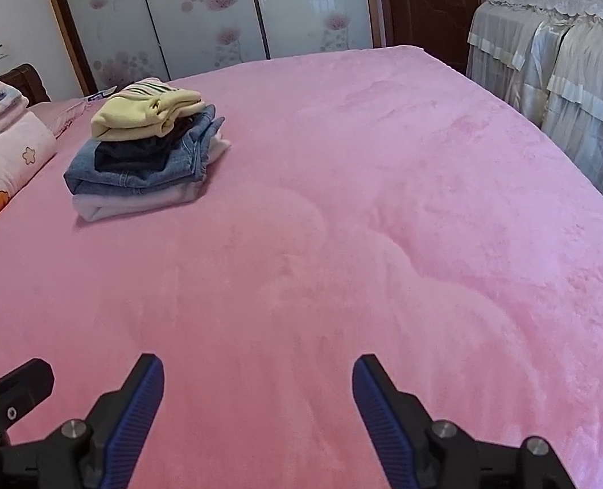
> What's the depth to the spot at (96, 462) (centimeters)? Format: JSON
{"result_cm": 6}
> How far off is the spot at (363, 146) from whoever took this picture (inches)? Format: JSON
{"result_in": 26}
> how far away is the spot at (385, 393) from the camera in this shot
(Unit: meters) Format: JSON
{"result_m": 0.10}
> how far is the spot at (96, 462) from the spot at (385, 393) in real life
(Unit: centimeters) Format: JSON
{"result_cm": 8}
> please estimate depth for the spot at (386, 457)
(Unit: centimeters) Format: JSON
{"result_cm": 8}
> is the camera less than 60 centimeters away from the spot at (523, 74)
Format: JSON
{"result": false}
